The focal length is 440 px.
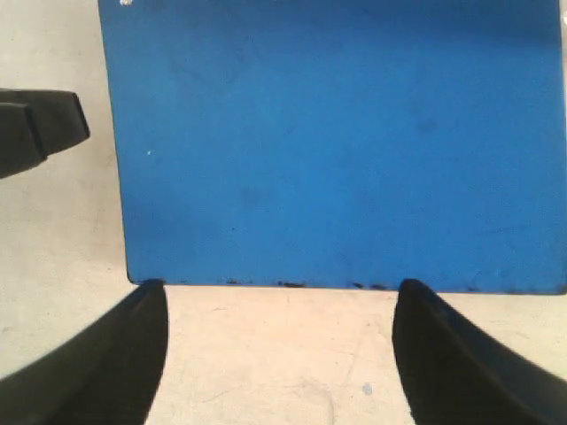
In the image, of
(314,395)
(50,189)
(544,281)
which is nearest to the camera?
(544,281)

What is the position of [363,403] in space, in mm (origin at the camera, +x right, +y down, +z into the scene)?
(35, 90, 188)

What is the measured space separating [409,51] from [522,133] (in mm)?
52

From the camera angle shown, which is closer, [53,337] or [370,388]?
[370,388]

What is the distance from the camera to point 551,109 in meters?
0.157

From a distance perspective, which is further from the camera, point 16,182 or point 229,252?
point 16,182

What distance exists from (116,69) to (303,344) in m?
0.159

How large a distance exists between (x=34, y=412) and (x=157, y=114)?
16.4 centimetres

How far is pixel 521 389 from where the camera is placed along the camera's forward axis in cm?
6.9

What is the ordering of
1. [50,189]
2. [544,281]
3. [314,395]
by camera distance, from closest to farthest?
[544,281], [314,395], [50,189]

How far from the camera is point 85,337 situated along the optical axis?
86 millimetres

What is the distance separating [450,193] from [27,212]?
0.243 m

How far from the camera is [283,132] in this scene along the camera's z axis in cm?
19.0

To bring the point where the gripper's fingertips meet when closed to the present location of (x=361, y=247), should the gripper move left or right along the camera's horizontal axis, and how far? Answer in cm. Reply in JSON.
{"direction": "right", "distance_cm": 3.4}

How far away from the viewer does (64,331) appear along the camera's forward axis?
25.9cm

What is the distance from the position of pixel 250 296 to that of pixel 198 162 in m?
0.068

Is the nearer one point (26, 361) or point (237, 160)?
point (237, 160)

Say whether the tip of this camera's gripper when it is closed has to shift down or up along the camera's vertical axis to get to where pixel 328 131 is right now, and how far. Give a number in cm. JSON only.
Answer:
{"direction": "up", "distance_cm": 5.8}

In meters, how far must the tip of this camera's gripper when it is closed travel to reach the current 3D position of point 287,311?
0.085

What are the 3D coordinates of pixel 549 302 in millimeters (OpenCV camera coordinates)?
(97, 40, 161)

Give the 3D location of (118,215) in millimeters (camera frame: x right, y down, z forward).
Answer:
(-90, 12, 242)

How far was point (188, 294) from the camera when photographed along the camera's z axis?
0.735ft

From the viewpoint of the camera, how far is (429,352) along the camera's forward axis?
9.5cm

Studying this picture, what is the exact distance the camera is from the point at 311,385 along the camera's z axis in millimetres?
198

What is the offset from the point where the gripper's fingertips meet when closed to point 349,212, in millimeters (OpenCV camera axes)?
(29, -24, 64)

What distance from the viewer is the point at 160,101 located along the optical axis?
20.8 centimetres
